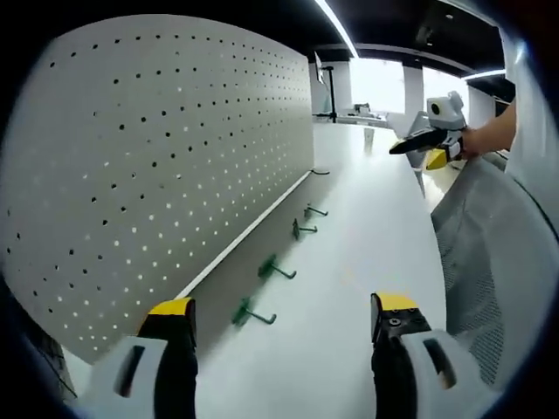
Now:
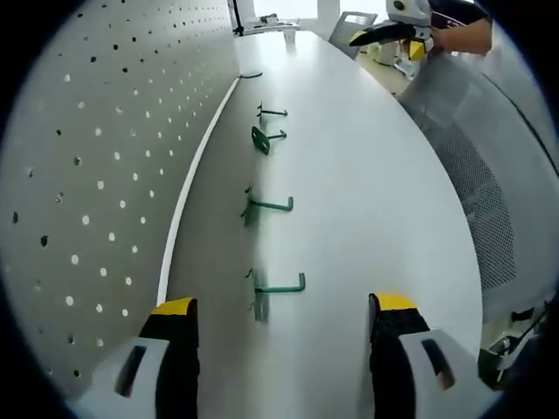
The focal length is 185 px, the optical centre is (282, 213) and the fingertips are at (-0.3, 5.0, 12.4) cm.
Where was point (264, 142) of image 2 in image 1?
[296, 231]
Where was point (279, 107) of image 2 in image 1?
[323, 208]
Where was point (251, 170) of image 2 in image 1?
[281, 246]
